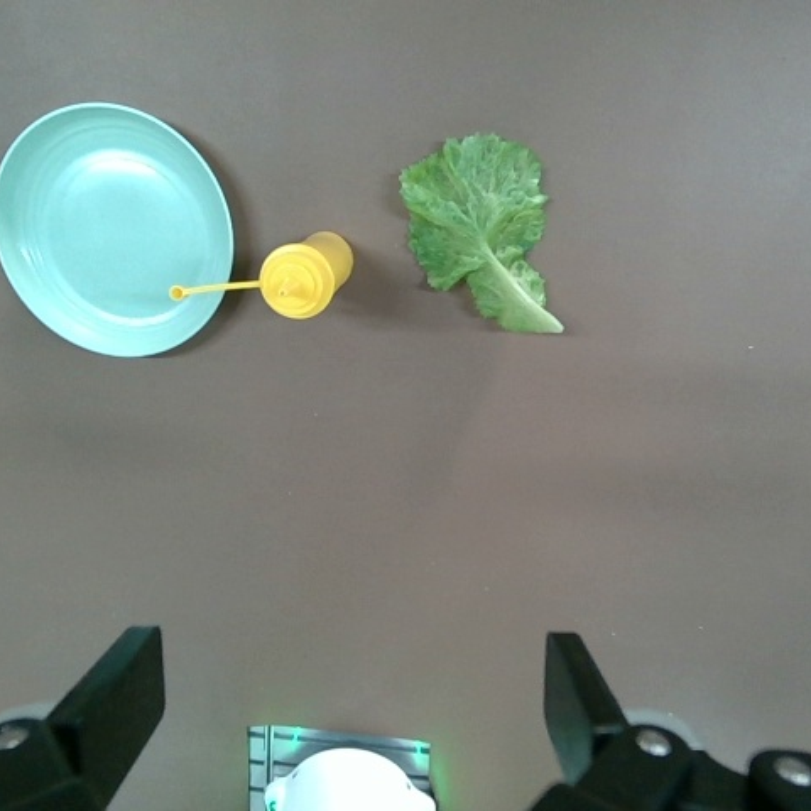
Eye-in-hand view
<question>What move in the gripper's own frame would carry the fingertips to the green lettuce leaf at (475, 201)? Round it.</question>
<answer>7 centimeters to the right / 18 centimeters up / 37 centimeters forward.</answer>
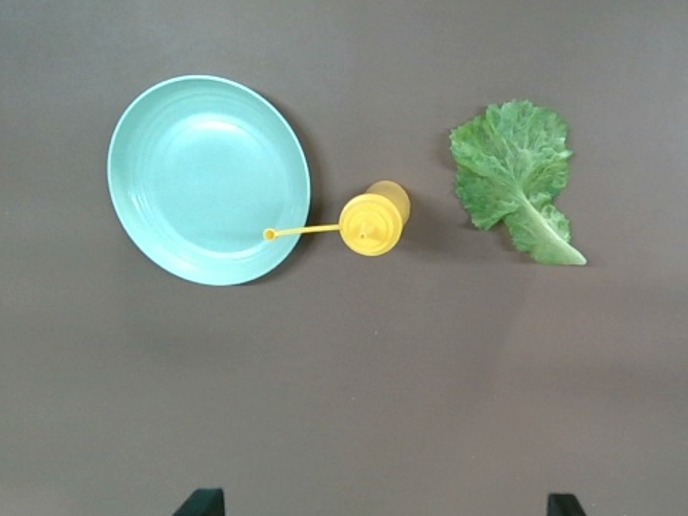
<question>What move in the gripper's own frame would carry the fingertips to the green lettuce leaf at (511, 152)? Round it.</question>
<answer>9 centimeters to the right / 16 centimeters up / 37 centimeters forward.</answer>
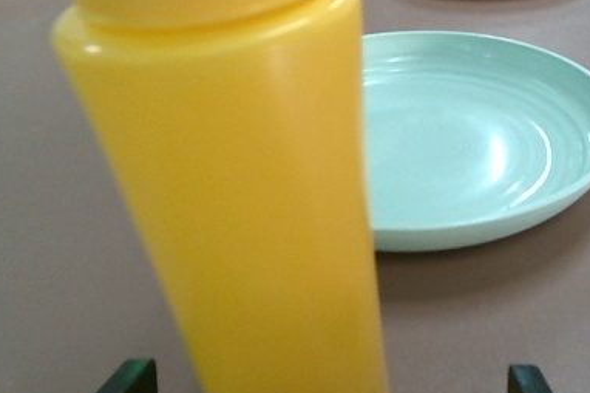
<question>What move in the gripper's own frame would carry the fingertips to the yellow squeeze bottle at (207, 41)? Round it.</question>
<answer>1 centimeter to the left / 8 centimeters up / 8 centimeters back.</answer>
